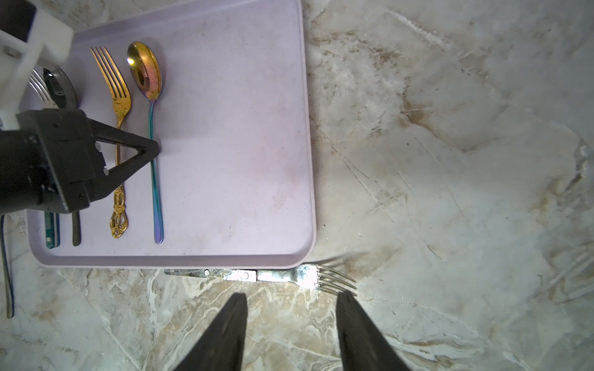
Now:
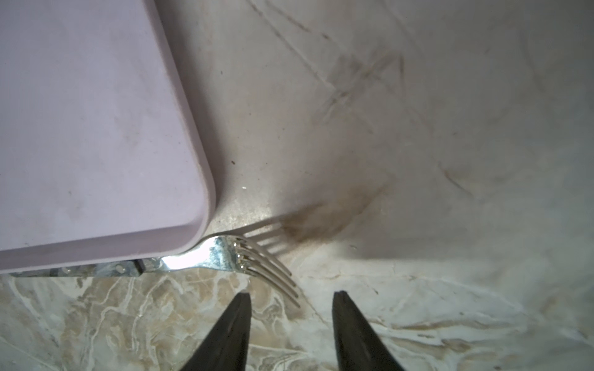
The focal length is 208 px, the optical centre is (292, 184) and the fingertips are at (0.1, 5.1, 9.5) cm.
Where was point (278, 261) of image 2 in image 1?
[340, 283]
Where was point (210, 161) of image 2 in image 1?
[316, 221]
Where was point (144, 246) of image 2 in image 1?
[263, 262]
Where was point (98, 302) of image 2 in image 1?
[207, 302]
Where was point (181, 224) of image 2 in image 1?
[288, 254]
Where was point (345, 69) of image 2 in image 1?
[382, 194]
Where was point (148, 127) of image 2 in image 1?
[288, 202]
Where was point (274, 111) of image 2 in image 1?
[349, 205]
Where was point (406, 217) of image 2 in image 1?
[409, 266]
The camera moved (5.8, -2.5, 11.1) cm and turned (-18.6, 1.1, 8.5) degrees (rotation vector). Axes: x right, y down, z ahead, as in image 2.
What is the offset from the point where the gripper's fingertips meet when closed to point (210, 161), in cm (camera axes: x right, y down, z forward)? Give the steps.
Match in image 1: (316, 221)
Lens distortion: small
Without the rotation = (316, 221) rotated by (18.6, -1.1, -8.5) degrees = (312, 149)
Shift in x = 312 - 210 = 102 px
Pixels from centre = 312 - 292 = 20 px
Depth = (focal length * move right - pixels from centre * move ahead) / shift = (208 * 5.8 - 20 * 11.1) / 102 = (1206.4 - 222) / 102 = 984.4 / 102 = 9.7 cm
Right of the camera = (x - centre x) * depth / focal length = (210 - 292) * 9.7 / 208 = -3.8 cm
Down from the camera = (y - centre y) * depth / focal length = (161 - 184) * 9.7 / 208 = -1.1 cm
Offset = (right, down, depth) - fingertips = (-3.8, -1.1, 9.7) - (0.1, 5.1, 9.5) = (-3.9, -6.2, 0.2) cm
Between the fingers? no
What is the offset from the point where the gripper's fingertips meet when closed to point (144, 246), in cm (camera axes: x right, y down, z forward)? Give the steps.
Match in image 1: (263, 262)
Lens distortion: small
Without the rotation = (263, 262) rotated by (18.6, -1.1, -8.5) degrees = (267, 195)
Shift in x = 267 - 144 = 123 px
Pixels from centre = 267 - 292 = -25 px
Depth = (focal length * move right - pixels from centre * move ahead) / shift = (208 * 5.8 - (-25) * 11.1) / 123 = (1206.4 - (-277.5)) / 123 = 1483.9 / 123 = 12.1 cm
Right of the camera ≈ -8.6 cm
Down from the camera ≈ 3.4 cm
Offset = (right, down, depth) - fingertips = (-8.6, 3.4, 12.1) - (0.1, 5.1, 9.5) = (-8.7, -1.7, 2.6) cm
Between the fingers? no
